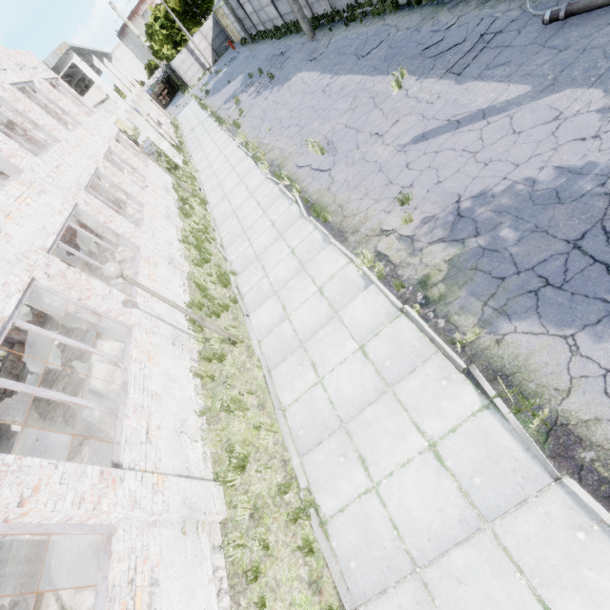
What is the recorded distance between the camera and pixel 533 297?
14.4ft

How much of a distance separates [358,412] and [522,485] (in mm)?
2270

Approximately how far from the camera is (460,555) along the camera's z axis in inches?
138

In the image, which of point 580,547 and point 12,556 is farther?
point 12,556

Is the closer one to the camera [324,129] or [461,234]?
[461,234]

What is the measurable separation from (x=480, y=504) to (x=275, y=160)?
12.7m

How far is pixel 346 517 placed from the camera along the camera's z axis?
441cm

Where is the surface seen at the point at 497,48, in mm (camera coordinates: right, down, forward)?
(4870, -6514, 7734)

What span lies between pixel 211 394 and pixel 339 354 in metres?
3.66

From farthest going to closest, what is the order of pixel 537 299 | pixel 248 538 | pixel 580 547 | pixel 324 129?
pixel 324 129
pixel 248 538
pixel 537 299
pixel 580 547

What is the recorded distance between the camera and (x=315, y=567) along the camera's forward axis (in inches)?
170

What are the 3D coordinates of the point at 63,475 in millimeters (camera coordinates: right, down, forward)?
(-3190, 2247, 4027)

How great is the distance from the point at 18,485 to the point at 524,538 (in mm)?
5769

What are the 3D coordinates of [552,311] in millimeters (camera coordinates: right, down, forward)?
(3386, 85, 4176)

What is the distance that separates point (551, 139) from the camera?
551cm

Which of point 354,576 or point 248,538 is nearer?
point 354,576

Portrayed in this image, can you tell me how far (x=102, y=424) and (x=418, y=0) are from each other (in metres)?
18.0

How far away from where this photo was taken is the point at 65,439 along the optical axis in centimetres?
833

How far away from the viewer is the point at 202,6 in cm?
4078

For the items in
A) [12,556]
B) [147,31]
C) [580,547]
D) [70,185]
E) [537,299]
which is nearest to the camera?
[580,547]

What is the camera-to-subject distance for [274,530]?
4922 mm

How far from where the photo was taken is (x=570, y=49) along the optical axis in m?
6.30

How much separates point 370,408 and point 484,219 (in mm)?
3923
